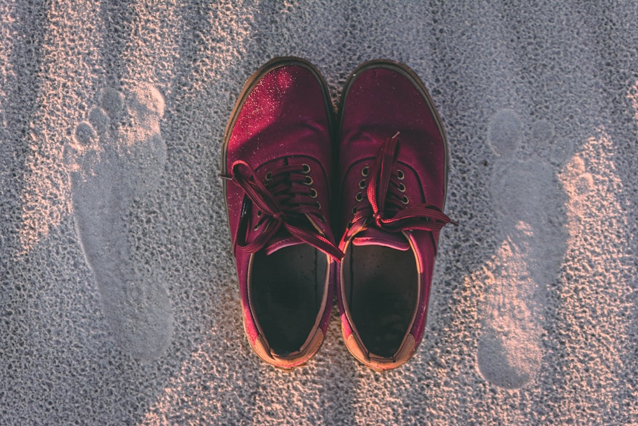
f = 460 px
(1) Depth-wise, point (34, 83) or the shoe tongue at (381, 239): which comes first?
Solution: The shoe tongue at (381, 239).
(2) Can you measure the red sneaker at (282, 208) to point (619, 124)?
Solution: Somewhere around 364 millimeters.
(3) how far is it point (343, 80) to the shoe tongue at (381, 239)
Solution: Roughly 192 millimeters in a straight line.
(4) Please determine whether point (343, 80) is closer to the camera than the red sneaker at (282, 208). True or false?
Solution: false
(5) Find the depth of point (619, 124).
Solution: The depth is 478 millimeters.
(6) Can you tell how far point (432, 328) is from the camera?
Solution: About 469 millimeters.
